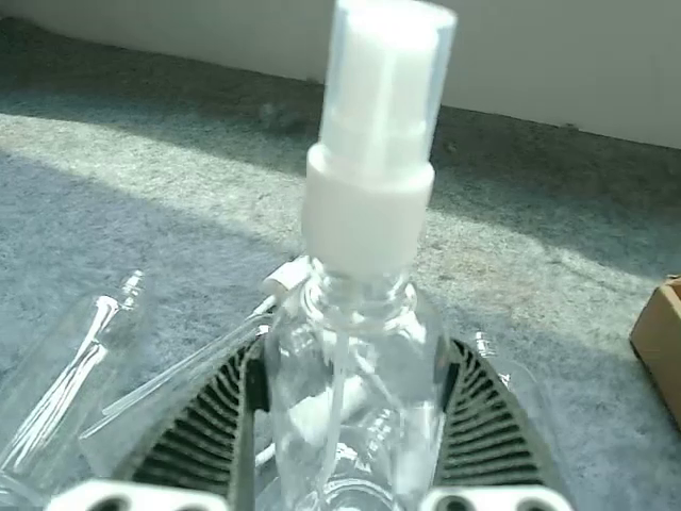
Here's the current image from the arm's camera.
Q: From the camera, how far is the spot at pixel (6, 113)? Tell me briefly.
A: Seen from the camera, the spot at pixel (6, 113) lies at a depth of 444 millimeters.
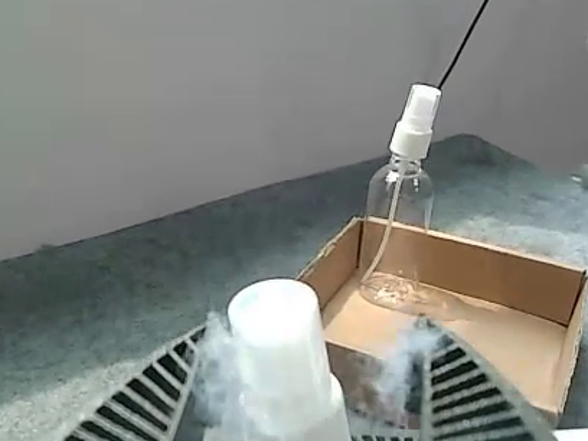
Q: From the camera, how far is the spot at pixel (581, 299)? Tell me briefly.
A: Seen from the camera, the spot at pixel (581, 299) lies at a depth of 421 millimeters.
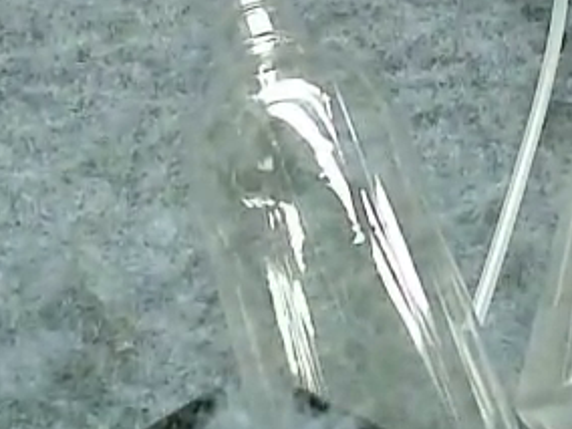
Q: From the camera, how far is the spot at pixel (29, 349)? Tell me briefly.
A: Seen from the camera, the spot at pixel (29, 349) lies at a depth of 178 millimeters.
